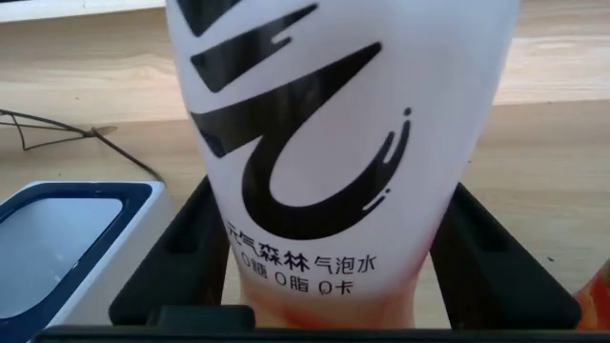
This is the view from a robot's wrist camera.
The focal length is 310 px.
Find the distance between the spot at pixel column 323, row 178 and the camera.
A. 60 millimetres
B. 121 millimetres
A. 60 millimetres
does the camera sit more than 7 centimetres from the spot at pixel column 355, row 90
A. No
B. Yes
A. No
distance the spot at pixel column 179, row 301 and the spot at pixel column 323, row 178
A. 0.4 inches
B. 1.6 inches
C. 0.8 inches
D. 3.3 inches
B. 1.6 inches
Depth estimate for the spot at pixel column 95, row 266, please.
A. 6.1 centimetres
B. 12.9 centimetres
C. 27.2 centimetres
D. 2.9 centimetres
B. 12.9 centimetres
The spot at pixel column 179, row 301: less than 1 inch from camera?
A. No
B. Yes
A. No
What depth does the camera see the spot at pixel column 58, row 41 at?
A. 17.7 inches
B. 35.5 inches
A. 17.7 inches
